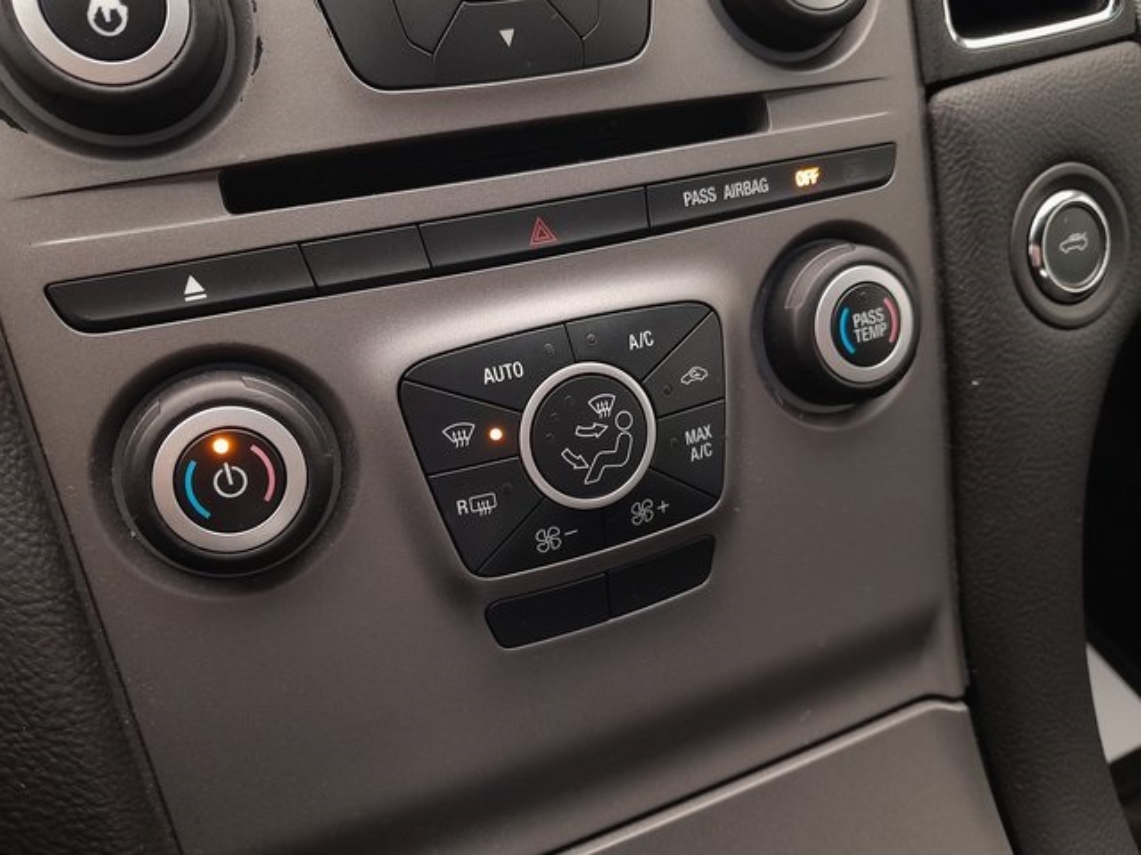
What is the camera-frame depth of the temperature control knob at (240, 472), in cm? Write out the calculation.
Opposite edges: (112, 472), (341, 472)
Real size across the view ~ 4.9 cm
Size in the image = 341 - 112 = 229 px
Focal length ~ 890 px
Distance = focal length * real size / size in the image = 890 * 4.9 / 229 = 19.0 cm
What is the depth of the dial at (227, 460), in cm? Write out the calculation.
Opposite edges: (113, 468), (341, 468)
Real size across the view ~ 4.9 cm
Size in the image = 341 - 113 = 228 px
Distance = focal length * real size / size in the image = 890 * 4.9 / 228 = 19.1 cm
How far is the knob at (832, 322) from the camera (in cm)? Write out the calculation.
Opposite edges: (841, 240), (841, 405)
Real size across the view ~ 4.4 cm
Size in the image = 405 - 240 = 165 px
Distance = focal length * real size / size in the image = 890 * 4.4 / 165 = 23.7 cm
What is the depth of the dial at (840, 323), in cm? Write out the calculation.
Opposite edges: (840, 241), (840, 404)
Real size across the view ~ 4.4 cm
Size in the image = 404 - 241 = 163 px
Distance = focal length * real size / size in the image = 890 * 4.4 / 163 = 24.0 cm
